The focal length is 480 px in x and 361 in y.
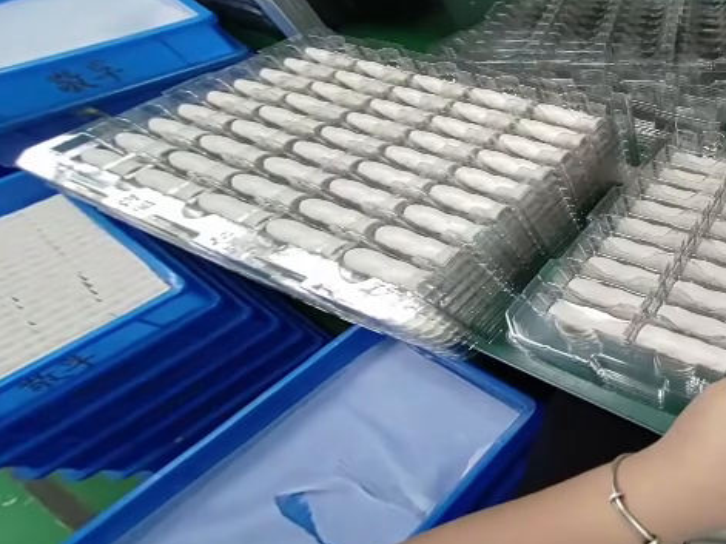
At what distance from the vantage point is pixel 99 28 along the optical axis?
1156mm

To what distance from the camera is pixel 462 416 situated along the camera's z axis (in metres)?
0.85

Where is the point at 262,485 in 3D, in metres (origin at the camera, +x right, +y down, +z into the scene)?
(-0.114, 0.413, 0.985)

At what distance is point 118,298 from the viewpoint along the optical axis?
117.8 centimetres

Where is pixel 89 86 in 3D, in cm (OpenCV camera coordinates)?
(-32.8, -34.4, 94.7)

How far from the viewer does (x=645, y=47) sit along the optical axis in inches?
22.28

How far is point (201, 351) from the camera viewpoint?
1.14 m

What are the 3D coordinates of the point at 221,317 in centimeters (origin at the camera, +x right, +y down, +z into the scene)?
(-20.1, 9.5, 111.2)

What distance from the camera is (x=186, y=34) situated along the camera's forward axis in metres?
0.91

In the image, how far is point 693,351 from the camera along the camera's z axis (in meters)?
0.33

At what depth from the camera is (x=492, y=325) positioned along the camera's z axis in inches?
19.55

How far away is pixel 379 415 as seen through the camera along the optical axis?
37.46 inches
